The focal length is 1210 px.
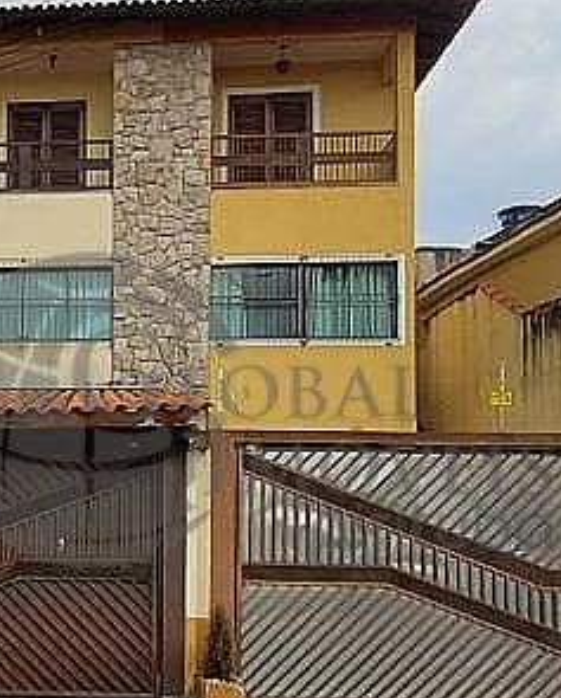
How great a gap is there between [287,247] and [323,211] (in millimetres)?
781

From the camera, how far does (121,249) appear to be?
1922 cm

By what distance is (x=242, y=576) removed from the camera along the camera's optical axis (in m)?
10.3

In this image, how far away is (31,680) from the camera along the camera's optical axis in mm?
10253

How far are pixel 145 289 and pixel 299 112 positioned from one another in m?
3.94

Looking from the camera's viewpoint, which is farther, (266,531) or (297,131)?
(297,131)

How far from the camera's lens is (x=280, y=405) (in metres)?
18.6

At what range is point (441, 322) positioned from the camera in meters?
22.7

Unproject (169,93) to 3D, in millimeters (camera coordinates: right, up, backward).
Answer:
(-1776, 4056, -19468)

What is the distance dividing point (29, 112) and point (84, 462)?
11.4 metres

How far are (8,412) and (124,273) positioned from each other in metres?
9.41

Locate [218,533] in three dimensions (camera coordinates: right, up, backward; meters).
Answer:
(-0.53, -1.58, -10.29)

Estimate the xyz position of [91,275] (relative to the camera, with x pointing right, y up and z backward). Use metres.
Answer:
(-3.00, 1.16, -19.22)

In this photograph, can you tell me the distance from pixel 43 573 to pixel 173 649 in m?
1.31

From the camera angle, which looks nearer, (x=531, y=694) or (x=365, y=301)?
(x=531, y=694)

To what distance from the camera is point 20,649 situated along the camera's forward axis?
33.8 ft

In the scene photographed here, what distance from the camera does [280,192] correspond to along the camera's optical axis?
1911 centimetres

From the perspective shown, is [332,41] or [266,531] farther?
[332,41]

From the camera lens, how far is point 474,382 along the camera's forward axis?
20.5 meters

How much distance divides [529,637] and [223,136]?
11480mm

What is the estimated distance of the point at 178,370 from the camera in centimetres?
1881
